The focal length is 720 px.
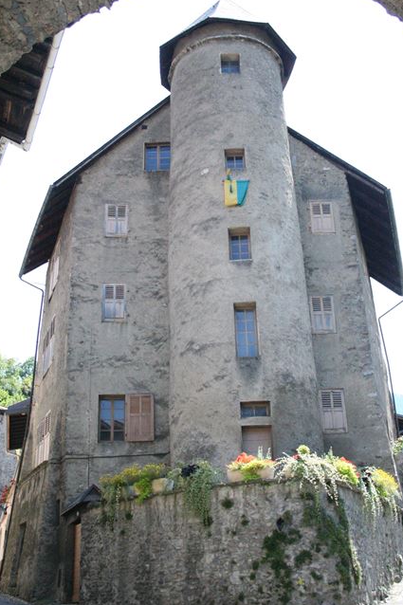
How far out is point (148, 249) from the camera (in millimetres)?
23222

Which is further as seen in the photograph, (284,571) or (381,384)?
(381,384)

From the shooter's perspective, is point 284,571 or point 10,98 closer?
point 10,98

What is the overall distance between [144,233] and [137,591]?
11.6 m

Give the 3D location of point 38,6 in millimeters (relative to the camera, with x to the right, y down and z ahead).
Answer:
(-846, -1537, 3703)

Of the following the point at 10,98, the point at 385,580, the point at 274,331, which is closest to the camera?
the point at 10,98

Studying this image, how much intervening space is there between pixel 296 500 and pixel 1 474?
33883 mm

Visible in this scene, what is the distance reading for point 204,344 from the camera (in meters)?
19.7

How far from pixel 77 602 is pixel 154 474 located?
4.70 metres

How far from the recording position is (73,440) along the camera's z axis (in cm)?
2077

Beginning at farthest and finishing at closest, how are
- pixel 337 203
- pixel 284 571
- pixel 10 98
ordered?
1. pixel 337 203
2. pixel 284 571
3. pixel 10 98

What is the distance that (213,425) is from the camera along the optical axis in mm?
18937

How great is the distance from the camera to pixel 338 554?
533 inches

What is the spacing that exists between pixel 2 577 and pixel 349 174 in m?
18.0

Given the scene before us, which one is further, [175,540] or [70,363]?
[70,363]

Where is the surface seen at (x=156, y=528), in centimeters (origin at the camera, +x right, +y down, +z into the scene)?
(-93, 472, 1530)

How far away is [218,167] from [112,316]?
18.2 feet

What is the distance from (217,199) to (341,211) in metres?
4.67

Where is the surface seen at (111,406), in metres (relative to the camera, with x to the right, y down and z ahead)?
(-2.65, 3.04, 21.38)

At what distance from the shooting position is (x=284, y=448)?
1859 centimetres

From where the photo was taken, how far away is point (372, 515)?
642 inches

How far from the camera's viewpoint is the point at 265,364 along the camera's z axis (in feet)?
63.2

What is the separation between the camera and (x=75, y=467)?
20.5 metres
